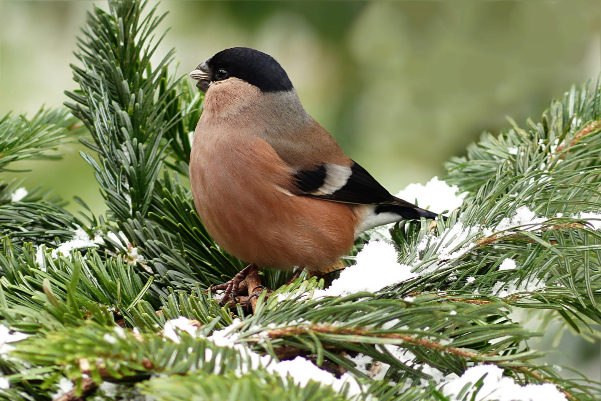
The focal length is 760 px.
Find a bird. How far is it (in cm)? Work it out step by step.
Position in the image: (277, 173)
Edge pixels: (196, 66), (340, 256)
Size in the image = √((340 − 196)² + (256 − 66)²) = 238 px
Physical size ≈ 9.5 cm
Depth = focal length × physical size ÷ size in the image = 760 × 9.5 ÷ 238 = 30.3 cm
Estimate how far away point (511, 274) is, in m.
0.22
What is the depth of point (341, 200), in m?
0.31
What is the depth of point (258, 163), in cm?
29.8
